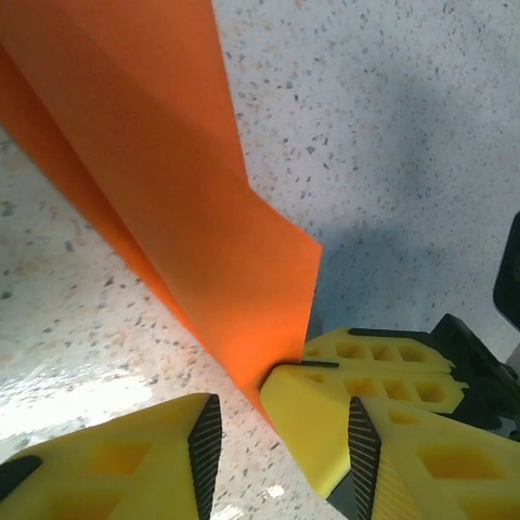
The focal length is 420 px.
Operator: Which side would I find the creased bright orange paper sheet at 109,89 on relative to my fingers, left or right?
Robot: Left
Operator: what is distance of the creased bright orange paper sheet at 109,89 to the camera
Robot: 4.4in
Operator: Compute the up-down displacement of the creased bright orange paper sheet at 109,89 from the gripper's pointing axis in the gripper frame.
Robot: 2.5in up
